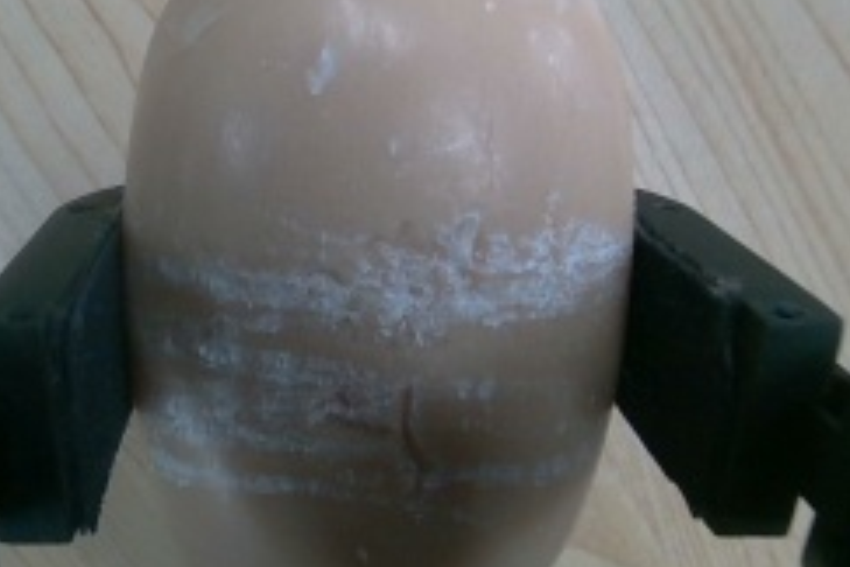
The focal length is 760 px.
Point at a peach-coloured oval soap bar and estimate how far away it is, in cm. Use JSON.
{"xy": [379, 197], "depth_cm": 6.4}
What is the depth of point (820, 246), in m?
0.16
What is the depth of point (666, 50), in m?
0.15
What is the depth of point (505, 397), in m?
0.07
